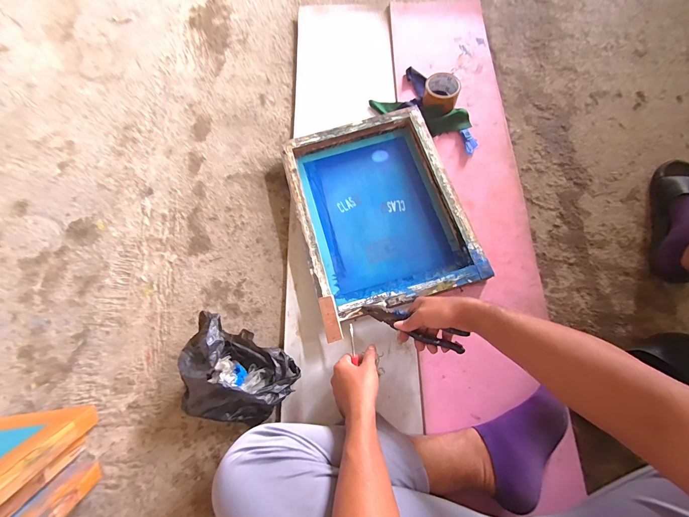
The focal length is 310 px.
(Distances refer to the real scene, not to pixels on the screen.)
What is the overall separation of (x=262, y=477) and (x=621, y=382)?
1.476 feet

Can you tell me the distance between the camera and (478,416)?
58.3 centimetres

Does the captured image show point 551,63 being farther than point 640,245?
Yes

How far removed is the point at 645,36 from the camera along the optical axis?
0.841 metres

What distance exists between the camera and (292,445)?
46.3cm

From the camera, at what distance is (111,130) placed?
839 mm

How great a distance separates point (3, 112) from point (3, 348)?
670mm

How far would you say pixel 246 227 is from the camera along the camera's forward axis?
0.740m

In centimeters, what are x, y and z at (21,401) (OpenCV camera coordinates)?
(-65.5, 28.9, 62.7)

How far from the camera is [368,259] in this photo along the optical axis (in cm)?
68.8

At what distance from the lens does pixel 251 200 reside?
2.494 feet

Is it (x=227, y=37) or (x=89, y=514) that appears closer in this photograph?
(x=89, y=514)

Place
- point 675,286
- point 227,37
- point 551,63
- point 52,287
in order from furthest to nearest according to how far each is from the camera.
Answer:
point 227,37 → point 551,63 → point 52,287 → point 675,286

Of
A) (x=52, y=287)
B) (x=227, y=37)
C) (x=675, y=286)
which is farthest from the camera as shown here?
(x=227, y=37)

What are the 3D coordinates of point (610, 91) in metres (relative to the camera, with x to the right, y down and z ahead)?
(0.681, -0.429, 0.791)

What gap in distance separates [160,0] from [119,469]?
130.7 centimetres

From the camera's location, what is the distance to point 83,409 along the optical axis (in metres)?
0.587

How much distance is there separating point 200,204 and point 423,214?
1.770 feet

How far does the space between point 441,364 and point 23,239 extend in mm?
1003

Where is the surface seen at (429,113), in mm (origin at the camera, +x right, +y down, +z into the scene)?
(215, -368, 782)

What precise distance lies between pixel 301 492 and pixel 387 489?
4.53 inches

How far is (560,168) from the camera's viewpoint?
739 mm
